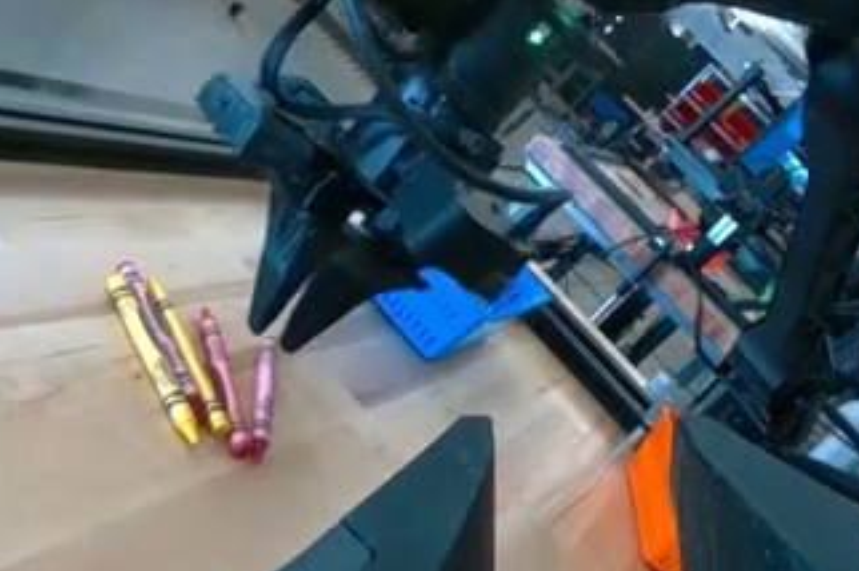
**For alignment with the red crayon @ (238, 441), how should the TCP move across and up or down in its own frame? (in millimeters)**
left 128, then down 121

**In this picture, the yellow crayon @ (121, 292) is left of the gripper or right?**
left

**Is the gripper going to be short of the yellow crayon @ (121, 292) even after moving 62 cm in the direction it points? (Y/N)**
N

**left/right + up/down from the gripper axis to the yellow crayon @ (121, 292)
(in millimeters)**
left 184, then down 66

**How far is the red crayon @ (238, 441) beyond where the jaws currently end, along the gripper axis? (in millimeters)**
228

